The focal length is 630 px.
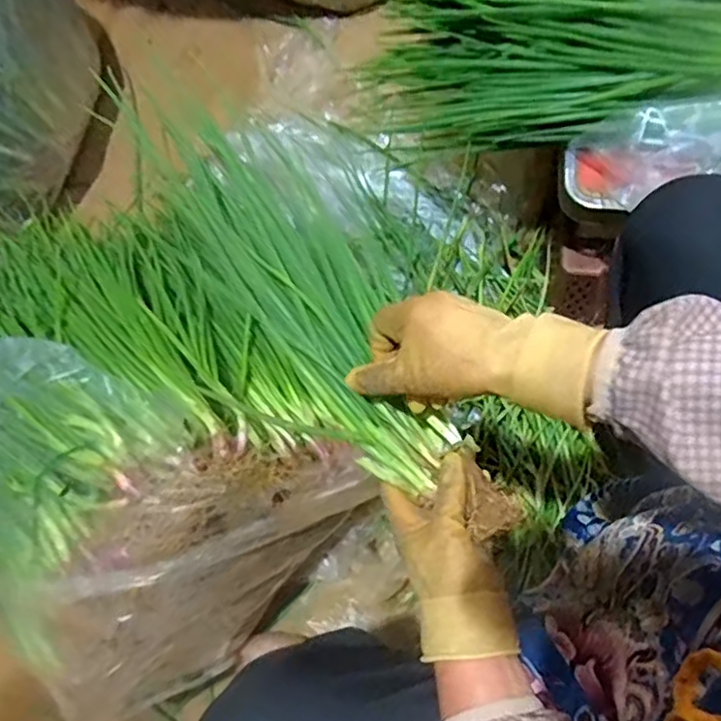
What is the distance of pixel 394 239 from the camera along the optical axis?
845mm

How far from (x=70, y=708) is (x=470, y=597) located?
1.343 ft

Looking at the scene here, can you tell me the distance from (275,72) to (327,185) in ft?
0.778

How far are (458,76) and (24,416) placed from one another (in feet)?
1.791

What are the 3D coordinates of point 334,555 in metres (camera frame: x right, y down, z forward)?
(-0.027, 0.236, 0.746)

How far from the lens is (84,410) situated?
58.4 cm

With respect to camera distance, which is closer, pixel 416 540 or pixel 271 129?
pixel 416 540

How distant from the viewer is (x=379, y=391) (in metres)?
0.407

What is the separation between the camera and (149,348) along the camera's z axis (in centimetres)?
64.1

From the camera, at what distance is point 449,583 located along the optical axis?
0.373 metres

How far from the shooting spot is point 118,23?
1.153 m

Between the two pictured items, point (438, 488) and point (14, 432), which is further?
point (14, 432)

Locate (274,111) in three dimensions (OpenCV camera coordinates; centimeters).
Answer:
(-11.3, -35.5, 100.0)

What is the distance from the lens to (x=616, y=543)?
1.438 ft

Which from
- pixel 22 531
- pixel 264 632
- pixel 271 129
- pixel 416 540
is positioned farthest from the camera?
pixel 271 129

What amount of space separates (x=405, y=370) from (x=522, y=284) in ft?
1.504

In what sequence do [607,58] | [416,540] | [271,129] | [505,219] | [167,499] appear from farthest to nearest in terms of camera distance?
[271,129] → [505,219] → [607,58] → [167,499] → [416,540]

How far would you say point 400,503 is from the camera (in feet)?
1.405

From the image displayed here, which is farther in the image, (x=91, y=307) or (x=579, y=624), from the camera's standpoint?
(x=91, y=307)

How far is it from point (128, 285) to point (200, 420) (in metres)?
0.222

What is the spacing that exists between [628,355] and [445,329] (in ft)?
0.360

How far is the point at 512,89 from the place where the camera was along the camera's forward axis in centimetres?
68.7

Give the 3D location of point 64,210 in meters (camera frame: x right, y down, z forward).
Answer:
(-0.357, -0.178, 0.882)
